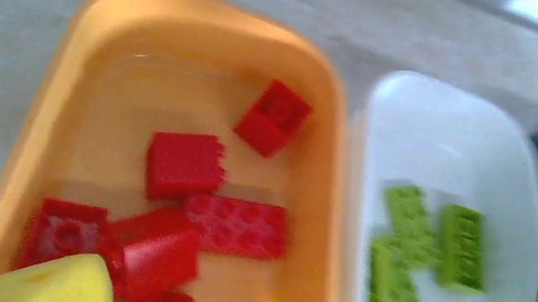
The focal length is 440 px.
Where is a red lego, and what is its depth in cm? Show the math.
Location: (275, 118)
Endpoints: (252, 146), (295, 94)
Apparent size = sqrt((295 - 252)**2 + (146 - 94)**2) = 67 px
Actual size ~ 4.7 cm
Distance from the camera = focal length * actual size / apparent size = 440 * 4.7 / 67 = 30.9 cm
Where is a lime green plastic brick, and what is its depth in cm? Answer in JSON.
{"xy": [461, 272], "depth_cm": 32.3}
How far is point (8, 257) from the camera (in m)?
0.200
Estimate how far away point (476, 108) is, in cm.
35.5
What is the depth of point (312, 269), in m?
0.246
